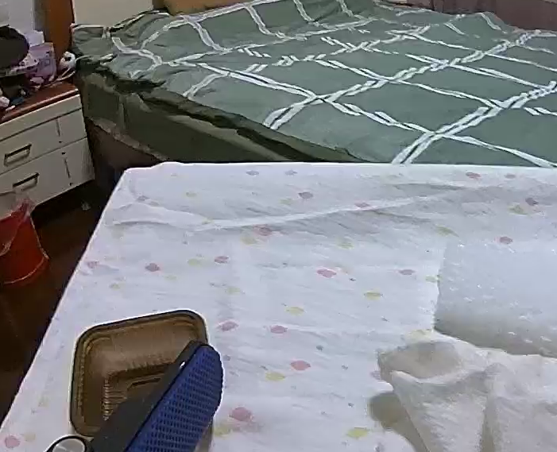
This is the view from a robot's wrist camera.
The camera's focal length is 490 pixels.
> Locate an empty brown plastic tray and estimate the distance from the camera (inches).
(125, 366), 9.5 inches
